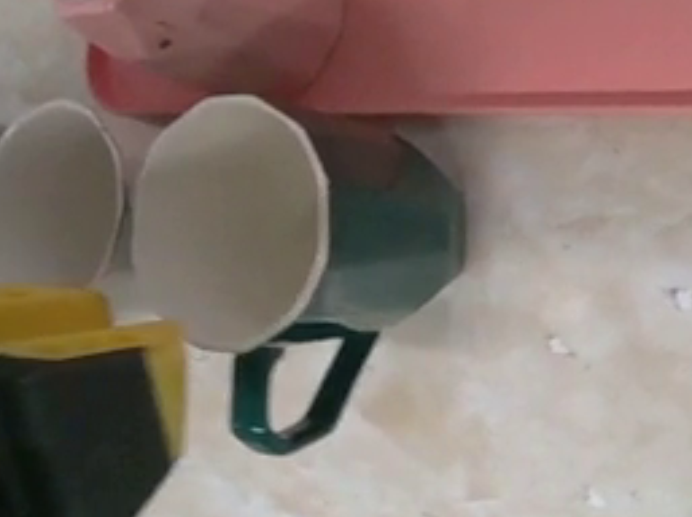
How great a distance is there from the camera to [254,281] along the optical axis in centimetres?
35.5

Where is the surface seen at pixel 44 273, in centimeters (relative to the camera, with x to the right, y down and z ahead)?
(-11.8, 0.5, 42.5)

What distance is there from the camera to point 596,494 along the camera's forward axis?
1.268ft

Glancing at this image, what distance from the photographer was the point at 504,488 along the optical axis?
40.7cm

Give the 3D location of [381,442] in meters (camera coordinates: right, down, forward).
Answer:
(0.015, 0.073, 0.442)

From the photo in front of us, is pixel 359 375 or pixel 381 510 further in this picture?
pixel 381 510

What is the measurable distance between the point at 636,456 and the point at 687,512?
0.03 metres

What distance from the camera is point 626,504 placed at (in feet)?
1.24

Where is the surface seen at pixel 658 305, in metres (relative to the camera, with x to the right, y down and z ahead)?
(0.111, 0.016, 0.376)

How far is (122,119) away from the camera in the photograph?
1.802 ft

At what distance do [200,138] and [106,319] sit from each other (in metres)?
0.07

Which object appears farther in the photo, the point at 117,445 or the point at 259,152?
the point at 259,152

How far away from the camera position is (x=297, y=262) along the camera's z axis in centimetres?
34.5

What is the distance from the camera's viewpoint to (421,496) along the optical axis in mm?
429

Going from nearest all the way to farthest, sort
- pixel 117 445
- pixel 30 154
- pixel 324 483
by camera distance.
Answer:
1. pixel 117 445
2. pixel 30 154
3. pixel 324 483

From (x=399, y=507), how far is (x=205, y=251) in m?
0.14

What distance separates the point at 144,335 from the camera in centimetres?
29.5

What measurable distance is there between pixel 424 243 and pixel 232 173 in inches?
2.94

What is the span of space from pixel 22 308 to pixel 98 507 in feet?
0.24

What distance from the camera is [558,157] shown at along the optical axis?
15.84 inches

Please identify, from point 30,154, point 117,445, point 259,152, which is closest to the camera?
point 117,445

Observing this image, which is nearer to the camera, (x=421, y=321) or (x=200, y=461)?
(x=421, y=321)
